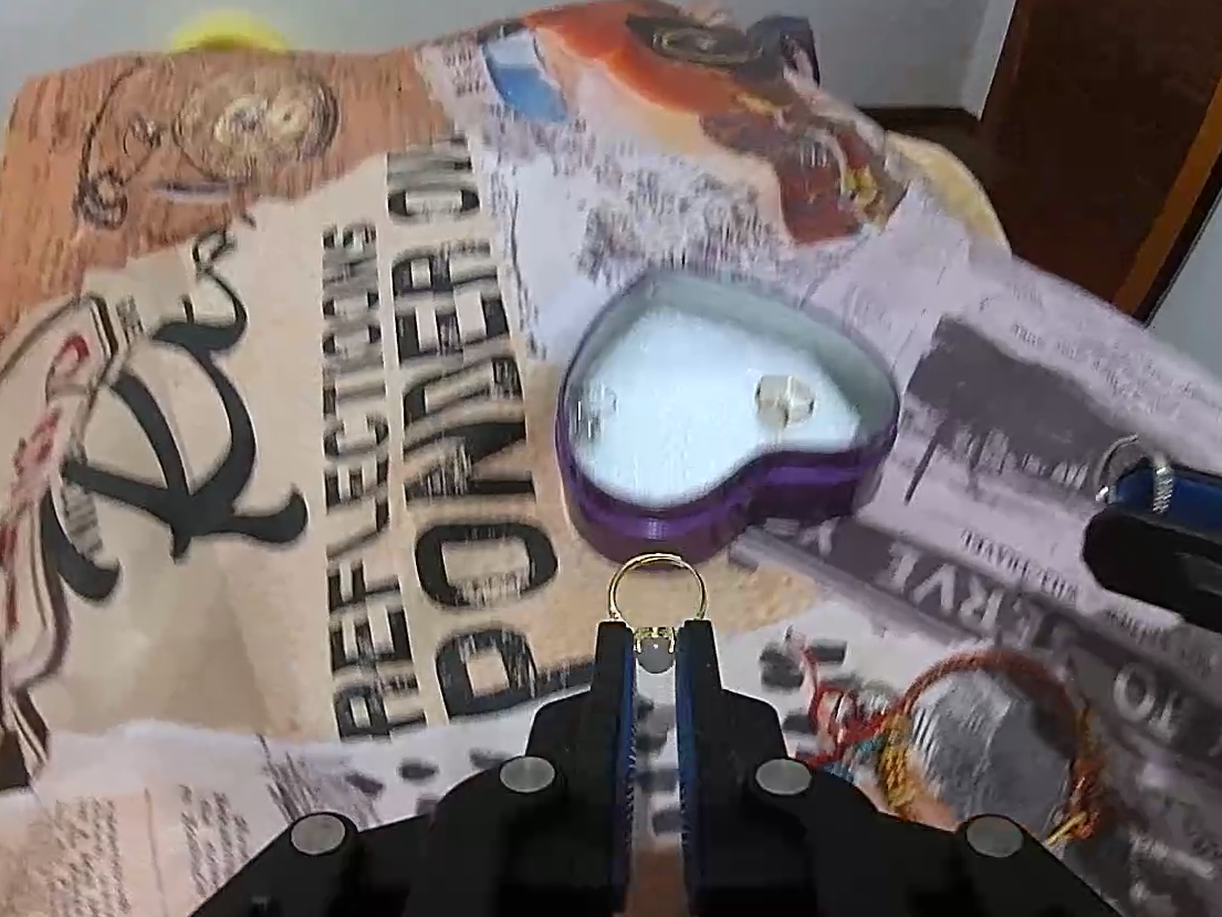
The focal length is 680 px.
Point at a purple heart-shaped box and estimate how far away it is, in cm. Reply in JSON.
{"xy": [686, 341], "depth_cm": 22.4}
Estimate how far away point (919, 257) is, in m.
0.30
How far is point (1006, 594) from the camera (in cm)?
17.9
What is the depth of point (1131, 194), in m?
1.40
